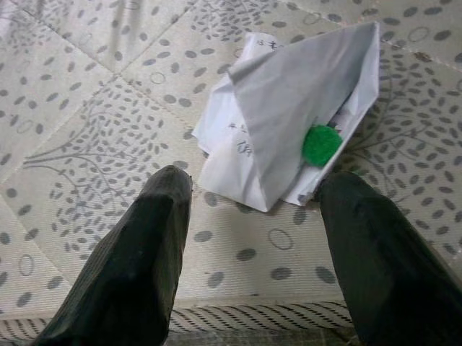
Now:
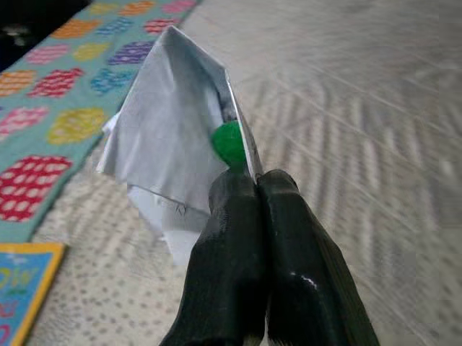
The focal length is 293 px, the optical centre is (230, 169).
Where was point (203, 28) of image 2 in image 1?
out of view
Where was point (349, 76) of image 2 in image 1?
out of view
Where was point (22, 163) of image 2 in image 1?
out of view
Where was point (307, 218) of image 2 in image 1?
on the gripper
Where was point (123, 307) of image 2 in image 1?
[16, 89]
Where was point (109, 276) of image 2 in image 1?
out of view
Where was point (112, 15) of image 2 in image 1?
out of view
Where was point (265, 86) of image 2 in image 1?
out of view
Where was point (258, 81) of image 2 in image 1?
out of view
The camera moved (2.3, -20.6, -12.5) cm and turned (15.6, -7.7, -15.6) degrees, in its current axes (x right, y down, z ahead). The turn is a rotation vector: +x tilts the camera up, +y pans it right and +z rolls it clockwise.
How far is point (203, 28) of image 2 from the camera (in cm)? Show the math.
In image 1: out of view, so can't triangulate
Depth by eye: about 89.4 cm
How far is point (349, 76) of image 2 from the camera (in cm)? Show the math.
In image 1: out of view, so can't triangulate
Depth by eye: about 61.3 cm
